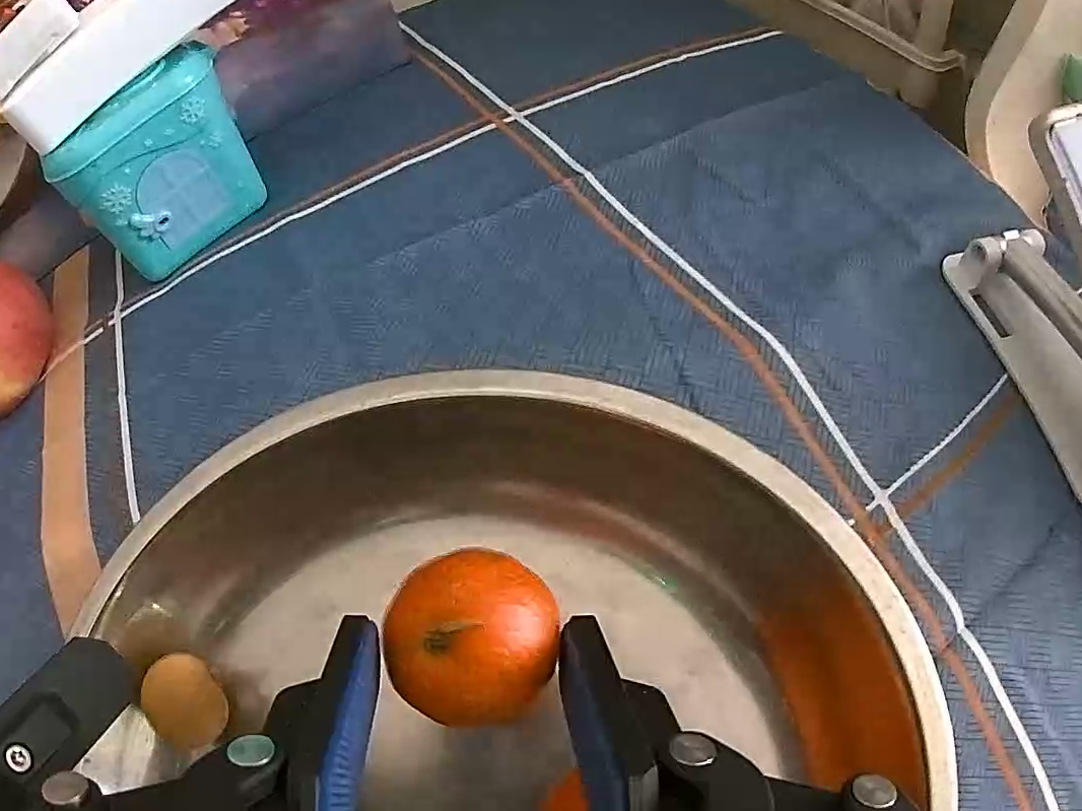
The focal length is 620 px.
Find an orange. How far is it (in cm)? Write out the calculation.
Position in the image: (468, 630)
Edge pixels: (470, 548), (470, 725)
Size in pixels = 725 − 548 = 177 px
Real size ≈ 3.4 cm
Distance = focal length × real size / size in pixels = 620 × 3.4 / 177 = 11.9 cm
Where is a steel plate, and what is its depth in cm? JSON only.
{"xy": [728, 585], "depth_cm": 14.2}
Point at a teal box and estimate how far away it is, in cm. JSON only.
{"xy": [158, 167], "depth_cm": 20.6}
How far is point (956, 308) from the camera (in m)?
0.167
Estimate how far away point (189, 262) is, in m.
0.249
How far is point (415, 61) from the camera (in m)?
0.287
